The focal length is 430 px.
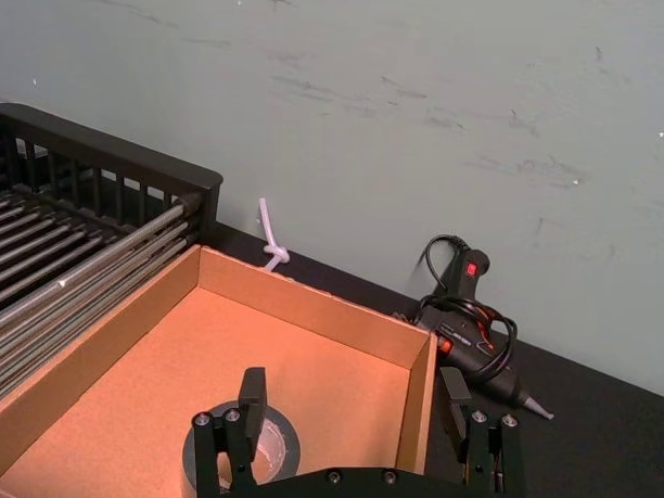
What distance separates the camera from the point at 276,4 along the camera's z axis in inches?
13.81

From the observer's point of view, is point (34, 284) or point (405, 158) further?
point (405, 158)

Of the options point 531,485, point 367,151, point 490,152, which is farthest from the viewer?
point 367,151

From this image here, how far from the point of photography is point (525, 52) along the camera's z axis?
0.307 metres

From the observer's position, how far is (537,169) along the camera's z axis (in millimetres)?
337

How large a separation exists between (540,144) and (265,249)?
25.6 centimetres

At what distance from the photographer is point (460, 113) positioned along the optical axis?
1.109 ft

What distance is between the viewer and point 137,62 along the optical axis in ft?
1.366

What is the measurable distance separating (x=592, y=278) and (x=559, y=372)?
0.285ft

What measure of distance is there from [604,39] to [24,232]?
46.1 cm

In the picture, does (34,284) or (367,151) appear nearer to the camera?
(34,284)

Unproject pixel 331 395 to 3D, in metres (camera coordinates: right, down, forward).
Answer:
(0.000, 0.100, 0.291)

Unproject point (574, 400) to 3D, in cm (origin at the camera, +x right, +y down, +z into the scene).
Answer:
(19.7, 12.3, 34.0)

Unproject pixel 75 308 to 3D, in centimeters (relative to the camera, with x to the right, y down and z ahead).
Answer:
(-13.8, 3.2, 23.0)

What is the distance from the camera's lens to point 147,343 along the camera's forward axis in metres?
0.293

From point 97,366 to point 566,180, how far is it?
358 mm

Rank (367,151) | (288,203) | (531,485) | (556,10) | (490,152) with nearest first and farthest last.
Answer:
(531,485)
(556,10)
(490,152)
(367,151)
(288,203)

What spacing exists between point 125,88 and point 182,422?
1.129 ft

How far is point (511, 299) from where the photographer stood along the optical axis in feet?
1.279

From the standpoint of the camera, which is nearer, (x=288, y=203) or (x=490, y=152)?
(x=490, y=152)

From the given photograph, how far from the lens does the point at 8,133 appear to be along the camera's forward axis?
0.361 meters

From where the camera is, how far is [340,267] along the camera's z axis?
43.4 cm

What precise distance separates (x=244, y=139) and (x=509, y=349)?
0.297 meters
